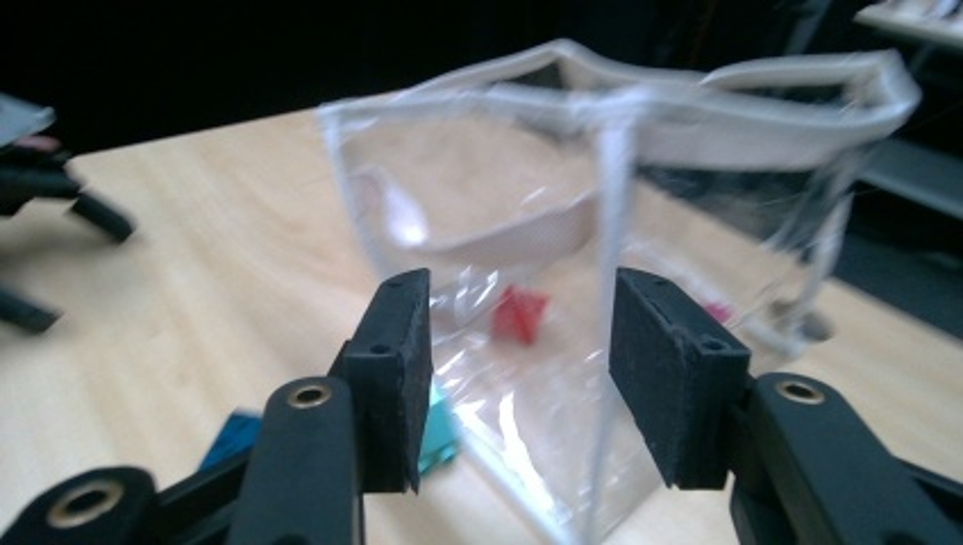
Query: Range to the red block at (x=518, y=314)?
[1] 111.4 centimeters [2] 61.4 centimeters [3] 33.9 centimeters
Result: [3] 33.9 centimeters
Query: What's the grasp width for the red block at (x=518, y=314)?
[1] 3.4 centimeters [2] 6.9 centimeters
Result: [1] 3.4 centimeters
